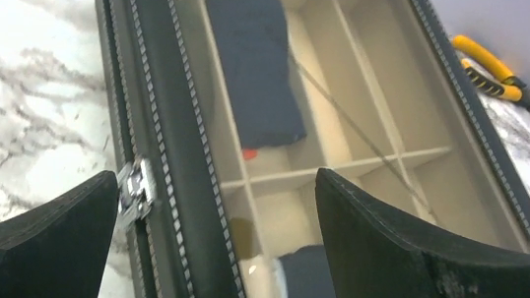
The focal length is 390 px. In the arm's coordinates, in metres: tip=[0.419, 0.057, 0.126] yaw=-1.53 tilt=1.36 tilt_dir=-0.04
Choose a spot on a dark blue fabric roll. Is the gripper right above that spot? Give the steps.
Dark blue fabric roll: at (246, 16)
Where the gripper would land: (205, 191)
Offset right in the image ≈ 0.036 m
Offset up in the image ≈ 0.140 m
Image right, in the arm's axes = (cos(yaw), sin(yaw)) = (cos(-1.53), sin(-1.53)) = (0.041, -0.999)
Image up, in the arm's axes = (-sin(yaw), cos(yaw)) = (0.999, 0.041)
Move = offset right × image right + offset up × image up = 0.036 × (0.041, -0.999) + 0.140 × (0.999, 0.041) = (0.141, -0.030) m
Goal = tip + move = (0.419, 0.057) + (0.141, -0.030) = (0.560, 0.027) m
Distance to move = √(0.141² + (-0.030)²) = 0.144 m
Lined up (within 0.02 m)? 0.144 ≥ 0.02, so no
